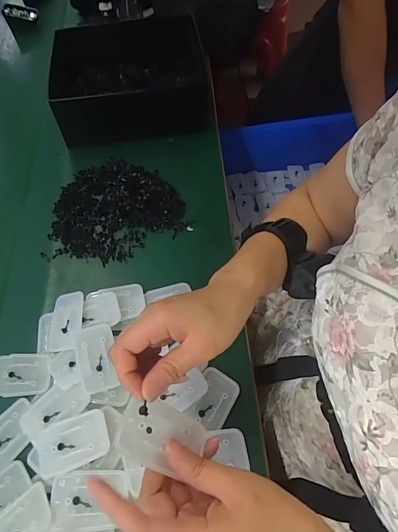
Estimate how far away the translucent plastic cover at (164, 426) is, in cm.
24.7
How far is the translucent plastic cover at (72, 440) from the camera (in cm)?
31.8
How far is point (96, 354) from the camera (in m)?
0.350
